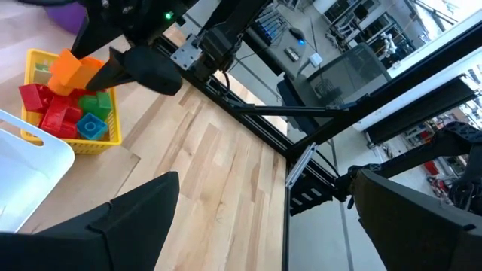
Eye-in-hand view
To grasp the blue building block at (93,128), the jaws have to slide left.
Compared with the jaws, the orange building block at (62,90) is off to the left.
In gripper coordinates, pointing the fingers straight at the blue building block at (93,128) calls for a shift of 0.229 m left and 0.052 m down.
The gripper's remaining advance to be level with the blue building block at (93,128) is 0.238 m.
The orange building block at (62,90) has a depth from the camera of 0.321 m.
